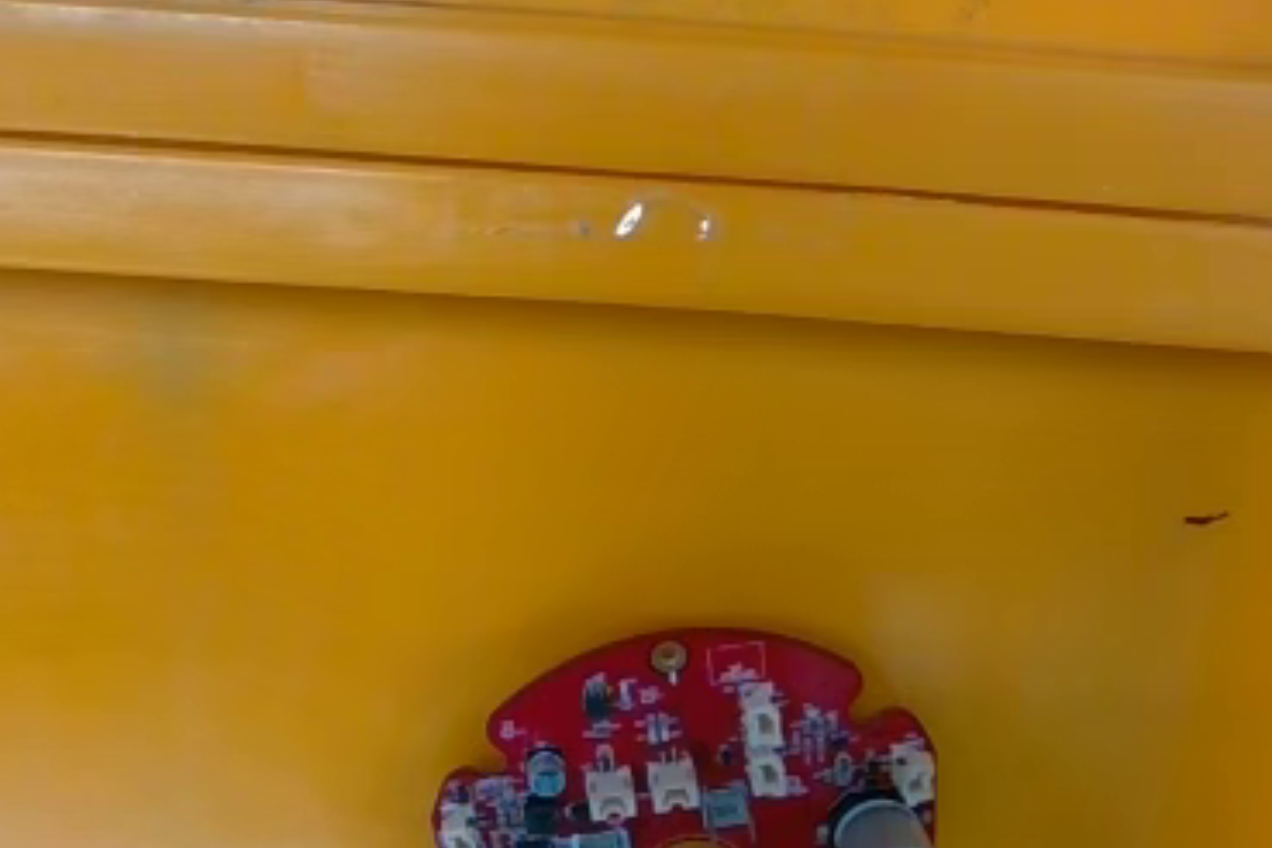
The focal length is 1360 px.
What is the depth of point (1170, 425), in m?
0.236
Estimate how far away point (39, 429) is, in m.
0.234
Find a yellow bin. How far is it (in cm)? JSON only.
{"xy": [215, 163], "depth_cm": 15.8}
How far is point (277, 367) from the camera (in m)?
0.231
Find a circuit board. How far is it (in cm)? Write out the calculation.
Location: (601, 784)
Opposite edges: (435, 831), (932, 816)
Size in pixels = sqrt((932 - 435)^2 + (831 - 816)^2) = 497 px
Physical size: about 9.2 cm
Depth = focal length * physical size / size in pixels = 1360 * 9.2 / 497 = 25.2 cm
